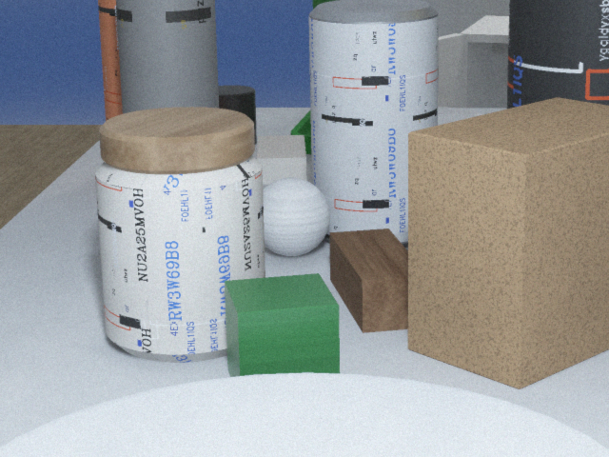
| estimated depth of the box at (x=511, y=240) (cm) | 50.4 |
| real distance the jar at (x=177, y=228) to the point at (x=270, y=249) (cm) | 15.5 |
| the point at (x=317, y=70) distance from viewpoint (cm) | 67.9 |
| the block at (x=371, y=278) distance from lens (cm) | 57.5 |
| the box at (x=511, y=240) → the block at (x=371, y=278) length (cm) | 8.8 |
| sensor-to-jar at (x=177, y=228) distance (cm) | 52.9 |
| camera range to the point at (x=461, y=94) (cm) | 202.5 |
| far object the point at (x=379, y=33) vs the point at (x=461, y=250) | point at (x=379, y=33) |
